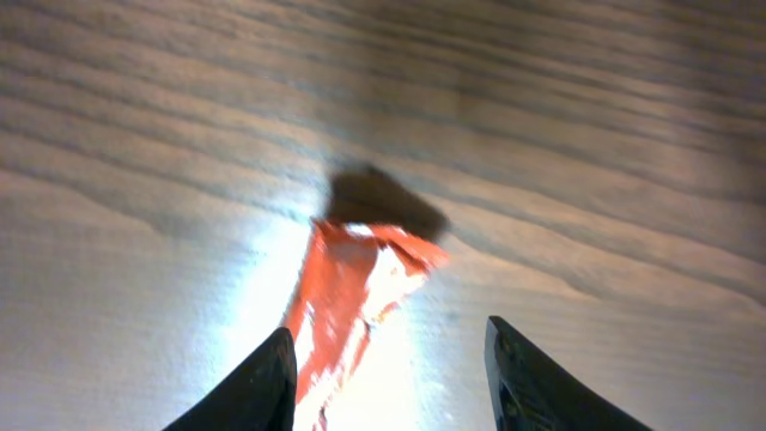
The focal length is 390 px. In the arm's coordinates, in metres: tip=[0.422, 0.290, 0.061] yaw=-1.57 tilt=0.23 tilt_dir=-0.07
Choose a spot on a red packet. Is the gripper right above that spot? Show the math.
Red packet: at (371, 262)
Spot straight below the gripper: (377, 273)
Gap right in the image ≈ -0.002 m
Gap up in the image ≈ 0.004 m
Image right, in the arm's axes = (cos(yaw), sin(yaw)) = (cos(-1.57), sin(-1.57)) = (0.001, -1.000)
Image up, in the arm's axes = (-sin(yaw), cos(yaw)) = (1.000, 0.001)
Move = gap right * image right + gap up * image up = -0.002 * (0.001, -1.000) + 0.004 * (1.000, 0.001) = (0.004, 0.002) m
Target = tip + move = (0.422, 0.290) + (0.004, 0.002) = (0.426, 0.292) m
Distance to move = sqrt(0.004^2 + 0.002^2) = 0.004 m
Lined up (within 0.02 m)? 0.004 < 0.02, so yes
